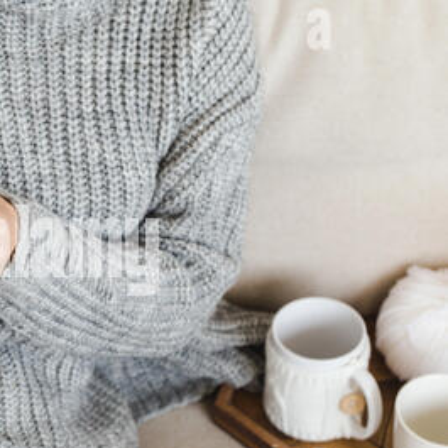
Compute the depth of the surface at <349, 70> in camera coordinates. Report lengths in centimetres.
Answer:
99.8 cm.
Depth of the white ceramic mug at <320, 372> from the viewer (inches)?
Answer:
39.4 in.
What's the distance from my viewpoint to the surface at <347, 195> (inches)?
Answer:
41.0 in.
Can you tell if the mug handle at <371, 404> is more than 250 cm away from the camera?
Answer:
No.
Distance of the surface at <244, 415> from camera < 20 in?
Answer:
No.
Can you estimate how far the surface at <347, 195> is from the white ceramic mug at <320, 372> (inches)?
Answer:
6.1 in.
